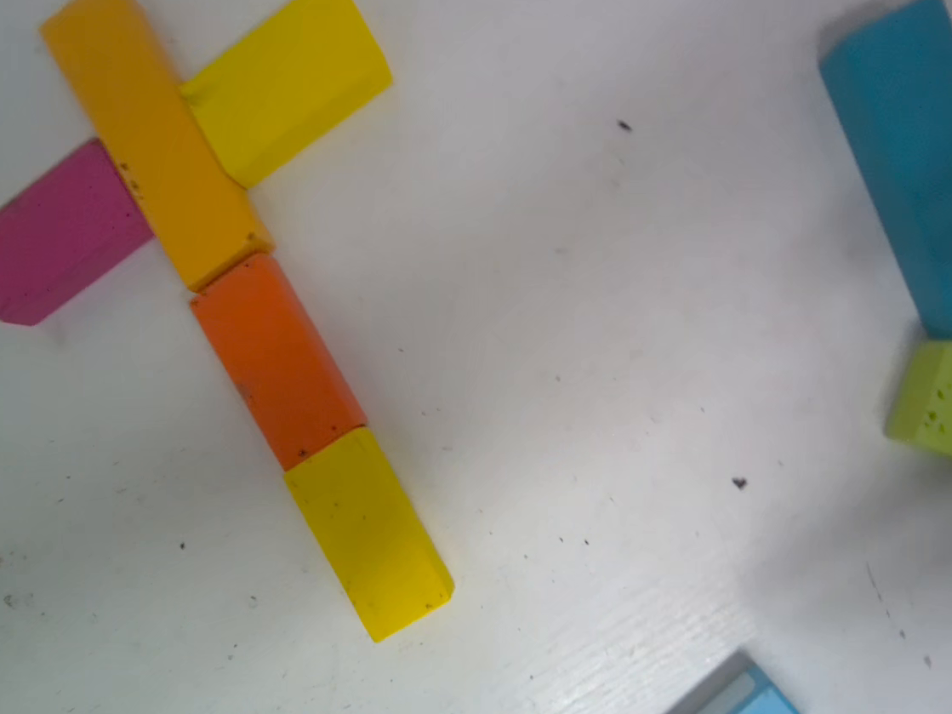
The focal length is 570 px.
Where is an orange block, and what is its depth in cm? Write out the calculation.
Position in the image: (277, 358)
Opposite edges: (226, 272), (327, 446)
Apparent size = √((327 − 226)² + (446 − 272)²) = 201 px
True size ≈ 6.1 cm
Distance from the camera = focal length × true size / apparent size = 570 × 6.1 / 201 = 17.3 cm
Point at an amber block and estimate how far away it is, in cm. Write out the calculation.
Position in the image: (154, 128)
Opposite edges: (112, 158), (191, 112)
Apparent size = √((191 − 112)² + (158 − 112)²) = 91 px
True size ≈ 2.9 cm
Distance from the camera = focal length × true size / apparent size = 570 × 2.9 / 91 = 18.2 cm
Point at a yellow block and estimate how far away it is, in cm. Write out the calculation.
Position in the image: (371, 536)
Opposite edges: (324, 449), (417, 619)
Apparent size = √((417 − 324)² + (619 − 449)²) = 194 px
True size ≈ 6.0 cm
Distance from the camera = focal length × true size / apparent size = 570 × 6.0 / 194 = 17.6 cm
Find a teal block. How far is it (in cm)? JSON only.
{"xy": [936, 165], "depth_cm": 16.8}
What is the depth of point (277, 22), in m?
0.177
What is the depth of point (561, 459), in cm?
19.3
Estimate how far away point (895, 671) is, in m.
0.191
